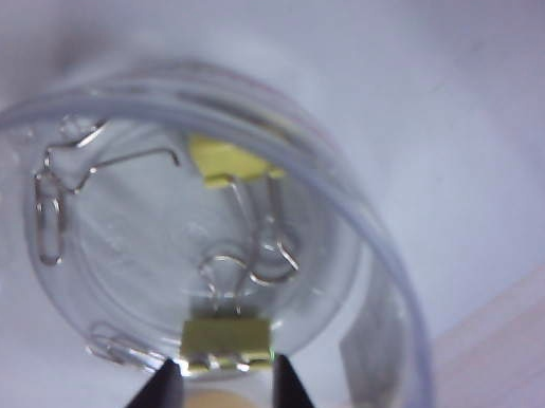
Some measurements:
How far does the yellow clip @ (226, 344) sit from the gripper fingertips, in cm? Answer in a sentence. -> It's 4.8 centimeters.
